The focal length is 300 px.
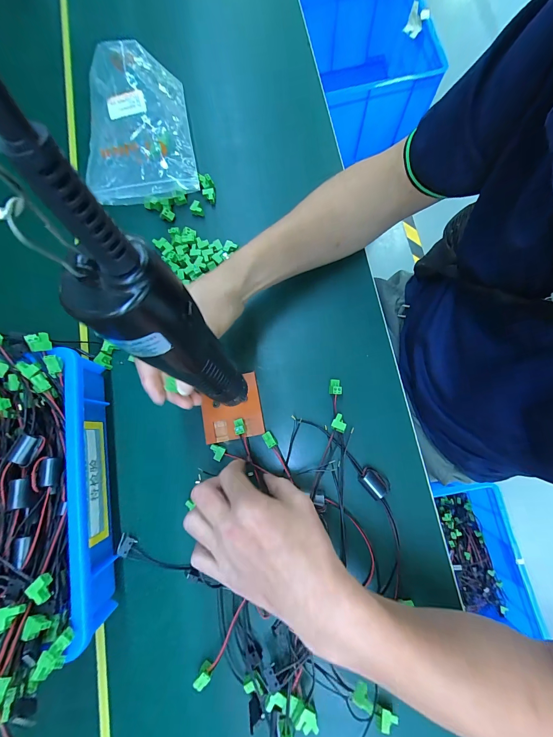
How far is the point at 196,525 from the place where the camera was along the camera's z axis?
0.865ft

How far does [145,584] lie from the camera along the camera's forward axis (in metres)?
0.338

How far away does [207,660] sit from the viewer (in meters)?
0.320

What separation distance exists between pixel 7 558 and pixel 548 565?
1.068 metres

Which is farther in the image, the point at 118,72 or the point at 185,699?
the point at 118,72

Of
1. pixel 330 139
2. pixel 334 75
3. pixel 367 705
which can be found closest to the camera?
pixel 367 705

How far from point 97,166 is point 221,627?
1.987ft

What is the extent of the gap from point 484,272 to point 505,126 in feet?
0.367

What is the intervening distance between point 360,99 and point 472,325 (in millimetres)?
795

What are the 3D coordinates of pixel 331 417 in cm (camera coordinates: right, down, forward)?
(6.7, 6.0, 36.1)

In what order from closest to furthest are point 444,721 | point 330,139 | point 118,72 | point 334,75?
point 444,721 → point 118,72 → point 330,139 → point 334,75

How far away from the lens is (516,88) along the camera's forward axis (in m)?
0.215

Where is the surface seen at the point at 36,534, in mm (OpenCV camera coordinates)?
(-240, 167, 299)

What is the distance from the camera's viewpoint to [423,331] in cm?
42.8

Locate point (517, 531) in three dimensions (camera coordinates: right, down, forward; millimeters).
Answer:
(634, 429, 782)

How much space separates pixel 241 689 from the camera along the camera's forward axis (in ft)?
1.012

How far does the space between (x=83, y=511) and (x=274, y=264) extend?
328mm

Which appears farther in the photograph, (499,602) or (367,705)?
(499,602)

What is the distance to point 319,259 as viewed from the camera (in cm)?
35.4

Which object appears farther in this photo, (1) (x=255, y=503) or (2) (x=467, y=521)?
(2) (x=467, y=521)

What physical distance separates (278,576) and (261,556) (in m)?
0.018

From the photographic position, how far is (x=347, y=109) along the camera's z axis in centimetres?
79.4

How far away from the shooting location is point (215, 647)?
1.058 ft
